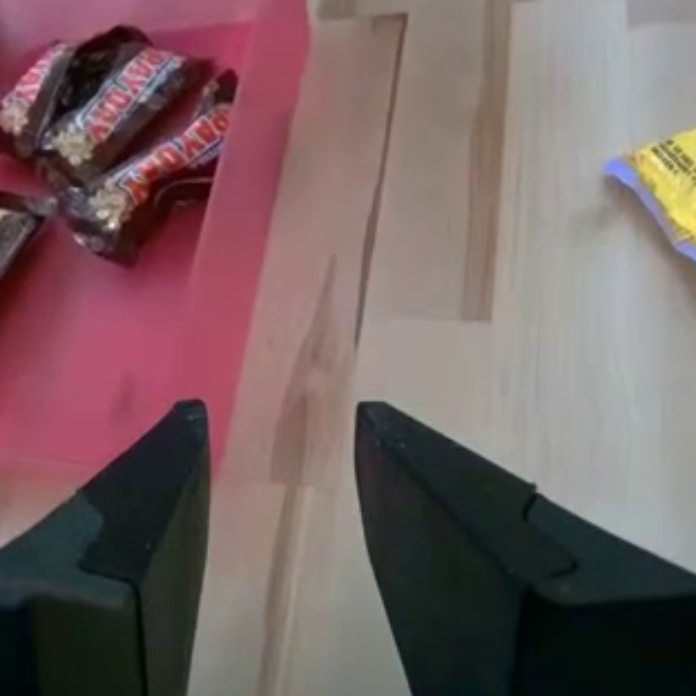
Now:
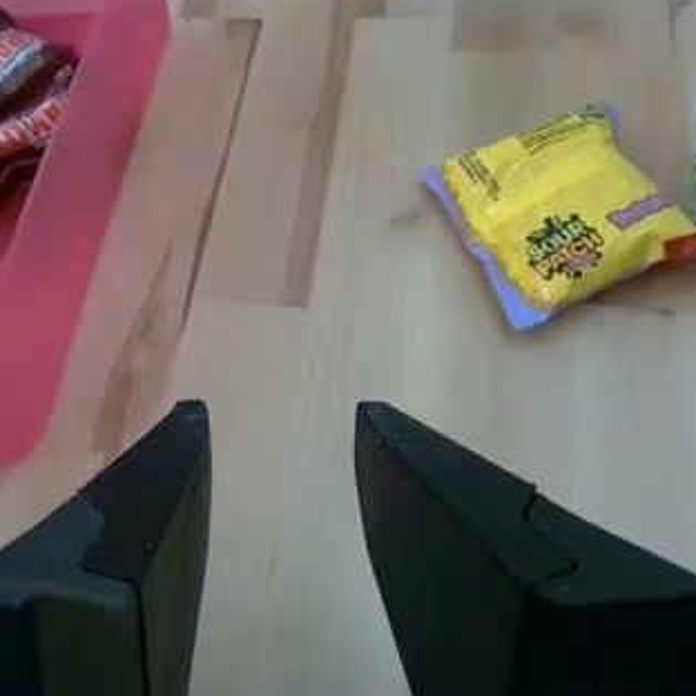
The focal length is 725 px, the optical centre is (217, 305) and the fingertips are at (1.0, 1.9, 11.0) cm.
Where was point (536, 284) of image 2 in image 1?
out of view
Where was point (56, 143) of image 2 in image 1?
[224, 163]
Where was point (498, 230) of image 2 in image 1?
out of view
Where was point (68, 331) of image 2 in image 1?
[237, 355]
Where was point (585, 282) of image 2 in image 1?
out of view
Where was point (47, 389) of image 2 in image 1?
[223, 417]
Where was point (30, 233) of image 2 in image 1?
[206, 254]
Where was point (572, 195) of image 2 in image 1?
out of view
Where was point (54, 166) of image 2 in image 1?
[223, 186]
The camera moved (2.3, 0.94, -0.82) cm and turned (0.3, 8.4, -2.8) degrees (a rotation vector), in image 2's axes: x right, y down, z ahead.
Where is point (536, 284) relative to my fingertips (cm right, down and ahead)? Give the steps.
Same point in image 1: out of view, so can't triangulate
Depth by eye ≈ 23.9 cm
Right of the camera = (x - centre x) * depth / focal length = (536 - 217) * 23.9 / 725 = 10.5 cm
Down from the camera = (y - centre y) * depth / focal length = (284 - 305) * 23.9 / 725 = -0.7 cm
From the fingertips = (right, down, depth) - fingertips = (10.5, -0.7, 23.9) - (1.0, 1.9, 11.0) = (9.5, -2.6, 12.9) cm
Would the fingertips close on that exact spot? no
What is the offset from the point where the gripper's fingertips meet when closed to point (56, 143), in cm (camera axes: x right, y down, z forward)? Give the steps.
Same point in image 1: (224, 163)
Lens distortion: small
With the camera's turn undone = (224, 163) rotated by (-0.3, -8.4, 2.8) degrees = (124, 164)
Parallax in x = 124 - 56 = 68 px
Pixels from centre = 124 - 217 = -93 px
Depth = (focal length * move right - pixels from centre * move ahead) / parallax = (725 * 2.3 - (-93) * (-0.82)) / 68 = (1667.5 - 76.26) / 68 = 1591.24 / 68 = 23.4 cm
Right of the camera = (x - centre x) * depth / focal length = (56 - 217) * 23.4 / 725 = -5.2 cm
Down from the camera = (y - centre y) * depth / focal length = (143 - 305) * 23.4 / 725 = -5.2 cm
From the fingertips = (right, down, depth) - fingertips = (-5.2, -5.2, 23.4) - (1.0, 1.9, 11.0) = (-6.2, -7.1, 12.4) cm
Would the fingertips close on that exact spot? no
